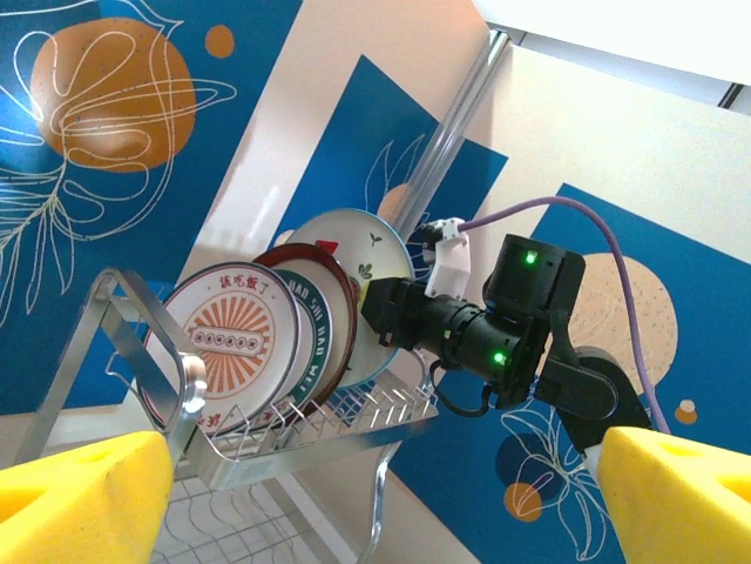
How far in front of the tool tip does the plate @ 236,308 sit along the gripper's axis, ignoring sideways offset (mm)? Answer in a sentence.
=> The remaining forward travel before the fingers are even with the plate @ 236,308 is 344 millimeters.
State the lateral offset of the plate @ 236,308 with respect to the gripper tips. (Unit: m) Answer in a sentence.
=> Lining my fingers up with the plate @ 236,308 takes a sideways move of 0.147 meters left.
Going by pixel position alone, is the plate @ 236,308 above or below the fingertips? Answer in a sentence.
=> The plate @ 236,308 appears above the fingertips in the frame.
